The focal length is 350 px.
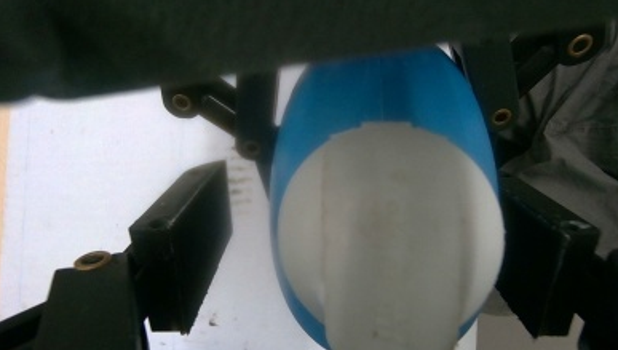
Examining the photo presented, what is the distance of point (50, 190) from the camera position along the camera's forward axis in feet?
1.24

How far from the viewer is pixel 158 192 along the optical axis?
0.36 m

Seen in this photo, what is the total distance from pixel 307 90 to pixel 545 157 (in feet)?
1.51

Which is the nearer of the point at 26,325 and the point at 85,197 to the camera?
the point at 26,325

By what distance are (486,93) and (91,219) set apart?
409 mm

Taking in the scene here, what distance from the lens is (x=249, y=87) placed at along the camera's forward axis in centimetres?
7.1

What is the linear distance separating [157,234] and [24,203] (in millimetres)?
403

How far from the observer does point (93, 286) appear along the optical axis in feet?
0.25

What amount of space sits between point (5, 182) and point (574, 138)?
0.67 m

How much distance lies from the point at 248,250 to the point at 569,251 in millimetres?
299

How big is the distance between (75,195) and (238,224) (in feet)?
0.61

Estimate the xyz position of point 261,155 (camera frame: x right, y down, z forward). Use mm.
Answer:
(-11, -5, 82)

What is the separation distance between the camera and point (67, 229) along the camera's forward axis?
0.37 metres

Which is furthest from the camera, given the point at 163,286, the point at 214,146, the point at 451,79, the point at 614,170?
the point at 614,170

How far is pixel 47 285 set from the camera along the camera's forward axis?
37.6cm

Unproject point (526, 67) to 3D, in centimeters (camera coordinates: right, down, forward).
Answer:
(4.5, -2.2, 7.2)

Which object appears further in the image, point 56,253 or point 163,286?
point 56,253

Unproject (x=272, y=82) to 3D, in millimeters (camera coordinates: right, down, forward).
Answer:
(-7, -19, 70)

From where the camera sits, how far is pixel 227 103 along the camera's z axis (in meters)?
0.08

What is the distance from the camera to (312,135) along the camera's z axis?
0.238 ft

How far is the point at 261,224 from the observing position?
349 millimetres

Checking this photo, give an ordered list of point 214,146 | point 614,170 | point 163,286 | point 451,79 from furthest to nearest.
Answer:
point 614,170 → point 214,146 → point 163,286 → point 451,79

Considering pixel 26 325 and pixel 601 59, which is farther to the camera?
pixel 601 59
